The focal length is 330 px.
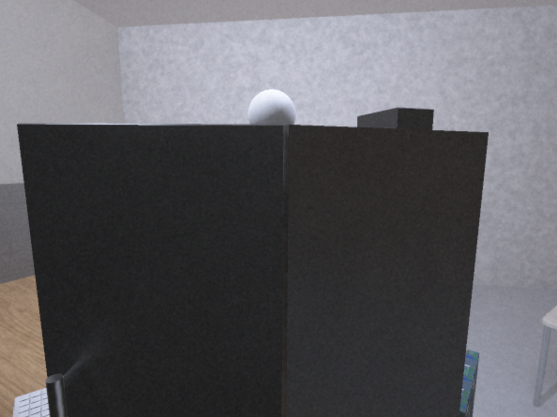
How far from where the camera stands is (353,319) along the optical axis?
299 mm

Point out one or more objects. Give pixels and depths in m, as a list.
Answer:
- ball (272, 109): 0.434 m
- block (398, 119): 0.336 m

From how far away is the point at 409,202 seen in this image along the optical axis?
0.299 metres

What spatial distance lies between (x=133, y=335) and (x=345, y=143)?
0.234 m

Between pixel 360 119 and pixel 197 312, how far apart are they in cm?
28.6

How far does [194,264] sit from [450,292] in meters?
0.252

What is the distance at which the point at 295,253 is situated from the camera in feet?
0.887

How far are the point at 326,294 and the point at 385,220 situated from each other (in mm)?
83

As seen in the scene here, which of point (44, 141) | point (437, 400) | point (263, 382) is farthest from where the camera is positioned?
point (437, 400)

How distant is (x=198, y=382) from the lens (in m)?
0.280

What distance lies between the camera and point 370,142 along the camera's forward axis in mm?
277

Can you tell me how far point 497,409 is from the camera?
1.637m

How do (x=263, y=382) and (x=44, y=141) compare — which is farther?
(x=263, y=382)

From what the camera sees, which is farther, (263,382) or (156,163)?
(263,382)

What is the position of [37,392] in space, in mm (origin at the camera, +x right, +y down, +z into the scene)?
(-511, 389, 710)

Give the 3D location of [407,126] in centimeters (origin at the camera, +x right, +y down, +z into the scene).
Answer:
(13.2, -8.3, 34.0)

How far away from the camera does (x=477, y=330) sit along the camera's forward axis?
2385 millimetres

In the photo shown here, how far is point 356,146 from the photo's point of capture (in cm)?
27.4
